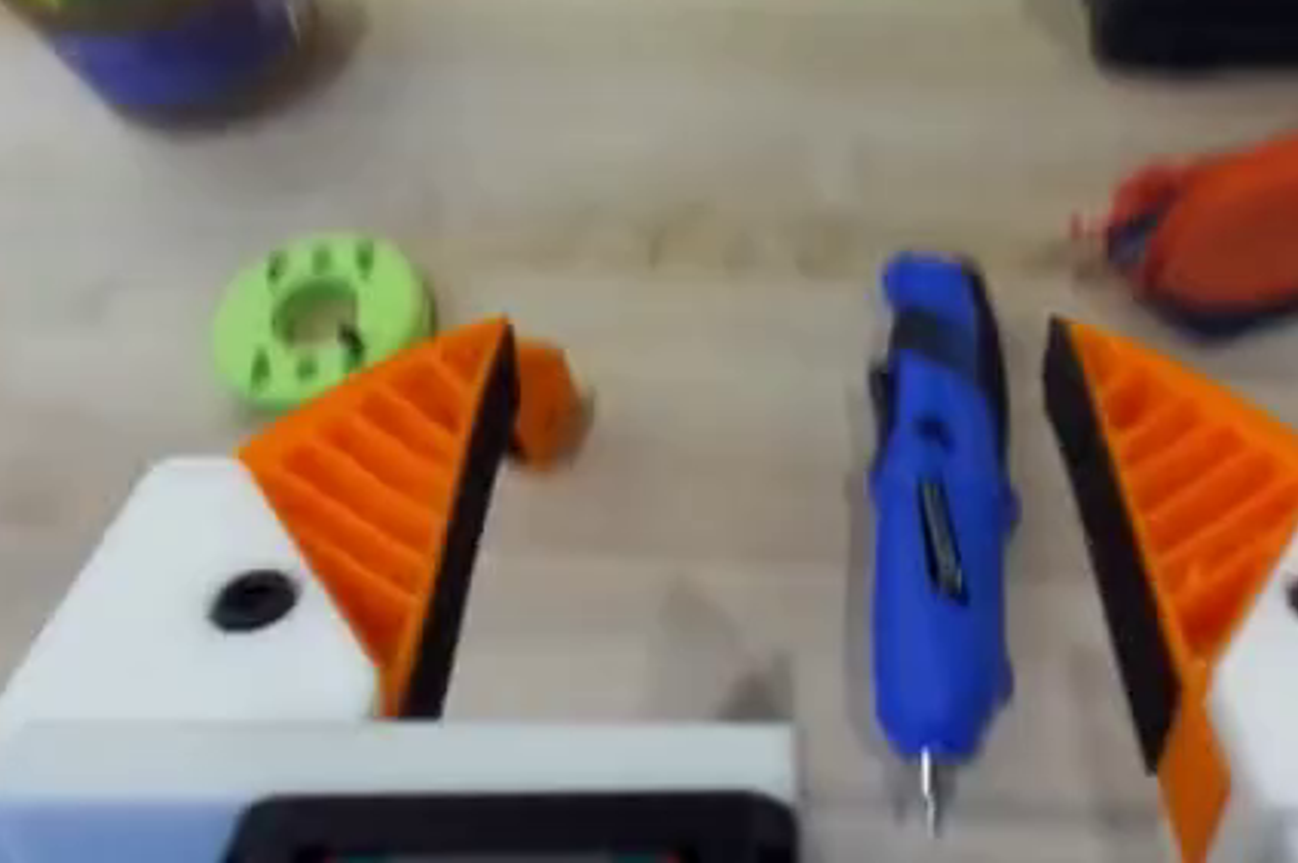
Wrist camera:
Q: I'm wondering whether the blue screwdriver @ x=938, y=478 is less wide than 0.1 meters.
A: Yep.
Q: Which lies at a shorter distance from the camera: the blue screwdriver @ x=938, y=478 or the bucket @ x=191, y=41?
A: The blue screwdriver.
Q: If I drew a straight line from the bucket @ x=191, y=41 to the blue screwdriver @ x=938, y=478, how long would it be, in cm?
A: 38.7 centimeters.
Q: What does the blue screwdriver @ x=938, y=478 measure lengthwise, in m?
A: 0.199 meters.
